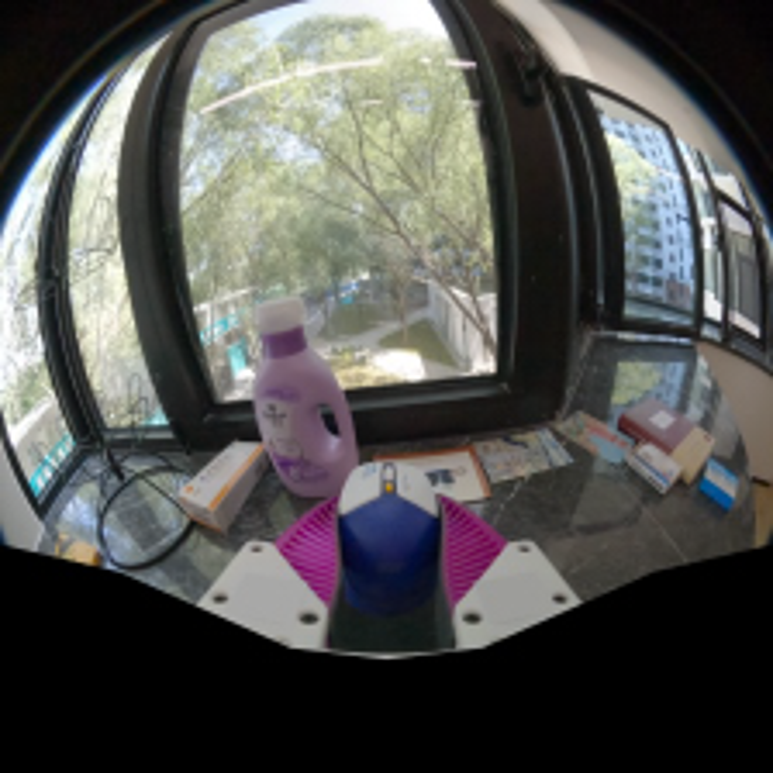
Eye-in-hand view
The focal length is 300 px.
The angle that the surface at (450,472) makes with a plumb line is 88°.
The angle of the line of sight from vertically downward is 65°.
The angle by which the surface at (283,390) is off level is 83°.
